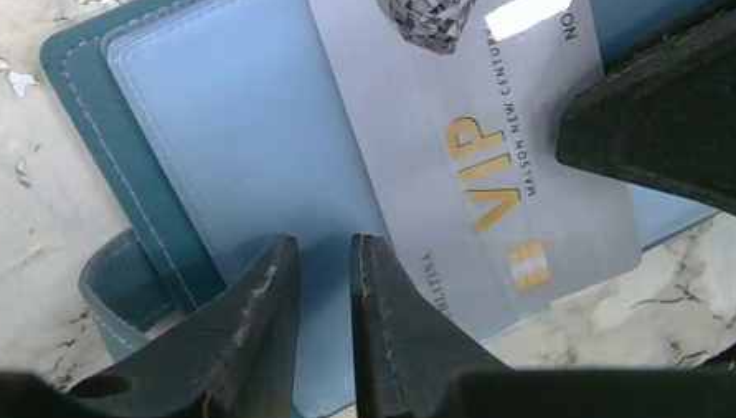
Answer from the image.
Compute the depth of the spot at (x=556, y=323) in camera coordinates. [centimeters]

Estimated at 18.6 centimeters.

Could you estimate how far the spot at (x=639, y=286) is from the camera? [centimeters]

About 18.9 centimeters from the camera.

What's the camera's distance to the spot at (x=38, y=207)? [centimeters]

About 14.3 centimeters from the camera.

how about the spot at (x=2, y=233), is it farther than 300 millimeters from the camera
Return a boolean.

False

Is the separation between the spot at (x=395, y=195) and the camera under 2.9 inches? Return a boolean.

False

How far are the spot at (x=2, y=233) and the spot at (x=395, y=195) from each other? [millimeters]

Around 80 millimeters.

